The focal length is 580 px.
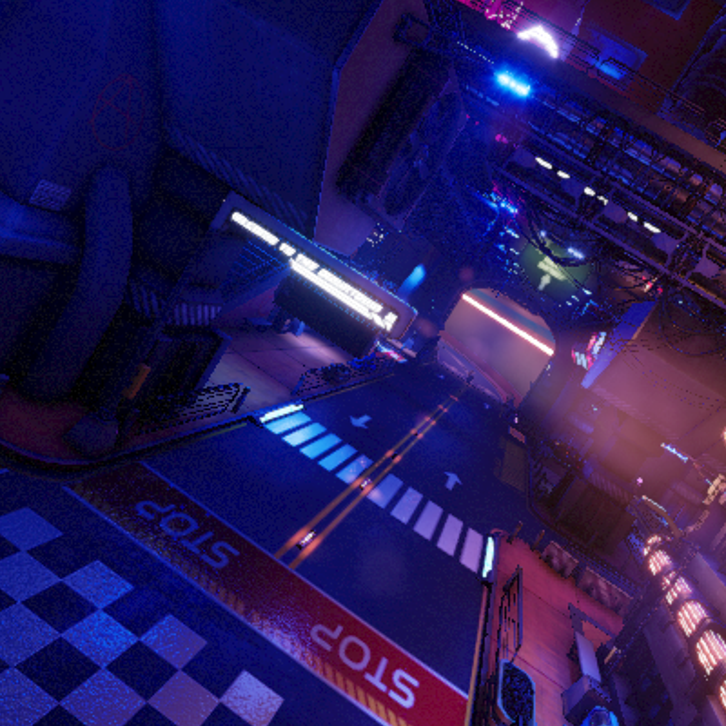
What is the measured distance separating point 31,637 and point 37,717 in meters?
1.44

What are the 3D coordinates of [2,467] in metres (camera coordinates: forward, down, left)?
(13.74, 2.16, 7.47)

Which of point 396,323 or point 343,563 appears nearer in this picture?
point 396,323

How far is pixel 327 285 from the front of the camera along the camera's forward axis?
13.7m

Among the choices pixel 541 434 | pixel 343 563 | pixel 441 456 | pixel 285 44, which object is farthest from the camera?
pixel 541 434

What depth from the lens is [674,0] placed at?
62.9 m

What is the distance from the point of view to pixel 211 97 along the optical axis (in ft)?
47.6

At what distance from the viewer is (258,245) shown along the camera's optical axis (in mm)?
35754

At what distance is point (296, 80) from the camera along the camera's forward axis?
12.7 meters

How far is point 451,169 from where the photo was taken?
80.2ft

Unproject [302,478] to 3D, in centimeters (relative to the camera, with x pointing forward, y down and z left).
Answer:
(2083, 394, 193)

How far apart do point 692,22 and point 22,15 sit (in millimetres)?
74478

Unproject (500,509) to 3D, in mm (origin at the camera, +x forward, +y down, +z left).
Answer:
(29755, 7538, -7262)

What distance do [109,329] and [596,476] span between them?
26904 millimetres

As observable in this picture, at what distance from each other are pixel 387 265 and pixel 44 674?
55878mm

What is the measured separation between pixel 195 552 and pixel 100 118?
10.4 m

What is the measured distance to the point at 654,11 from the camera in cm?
6328

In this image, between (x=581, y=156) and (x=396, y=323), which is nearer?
(x=396, y=323)

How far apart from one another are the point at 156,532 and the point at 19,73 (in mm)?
10854

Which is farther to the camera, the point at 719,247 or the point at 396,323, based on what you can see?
the point at 719,247

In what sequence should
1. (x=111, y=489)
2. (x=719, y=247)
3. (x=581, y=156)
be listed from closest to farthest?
(x=111, y=489)
(x=719, y=247)
(x=581, y=156)

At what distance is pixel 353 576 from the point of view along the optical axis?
1686 centimetres

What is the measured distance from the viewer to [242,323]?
3338 centimetres
